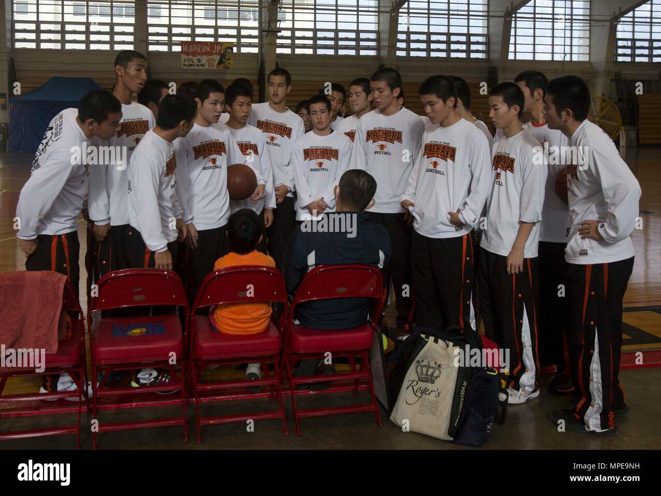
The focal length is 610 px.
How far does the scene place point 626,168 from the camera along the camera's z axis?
2846mm

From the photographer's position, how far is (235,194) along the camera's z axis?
4.28m

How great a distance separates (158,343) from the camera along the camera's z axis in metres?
2.86

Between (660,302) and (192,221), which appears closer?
(192,221)

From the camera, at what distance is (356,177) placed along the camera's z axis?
11.1ft

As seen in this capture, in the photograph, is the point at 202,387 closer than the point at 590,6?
Yes

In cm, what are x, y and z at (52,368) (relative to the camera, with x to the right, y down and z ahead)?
(-131, 56, 284)

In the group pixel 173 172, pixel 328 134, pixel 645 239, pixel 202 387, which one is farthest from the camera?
pixel 645 239

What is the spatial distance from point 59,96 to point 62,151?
1916 cm

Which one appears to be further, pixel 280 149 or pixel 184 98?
pixel 280 149

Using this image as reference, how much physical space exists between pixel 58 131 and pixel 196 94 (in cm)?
107

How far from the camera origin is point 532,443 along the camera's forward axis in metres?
2.94

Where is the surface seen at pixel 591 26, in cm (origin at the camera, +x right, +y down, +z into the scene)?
(1000, -846, 2326)

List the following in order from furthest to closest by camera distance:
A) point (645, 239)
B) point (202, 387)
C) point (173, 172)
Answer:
1. point (645, 239)
2. point (173, 172)
3. point (202, 387)

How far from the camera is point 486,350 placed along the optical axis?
10.6 feet

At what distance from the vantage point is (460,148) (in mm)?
3668

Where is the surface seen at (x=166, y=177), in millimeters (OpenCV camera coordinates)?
(-968, -417, 3573)

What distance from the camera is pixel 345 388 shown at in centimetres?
334

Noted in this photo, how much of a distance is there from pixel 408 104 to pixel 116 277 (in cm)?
2152

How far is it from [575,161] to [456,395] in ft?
4.24

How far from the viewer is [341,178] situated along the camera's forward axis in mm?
3395

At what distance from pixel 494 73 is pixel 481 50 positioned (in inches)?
43.4

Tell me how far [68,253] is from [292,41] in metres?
19.6
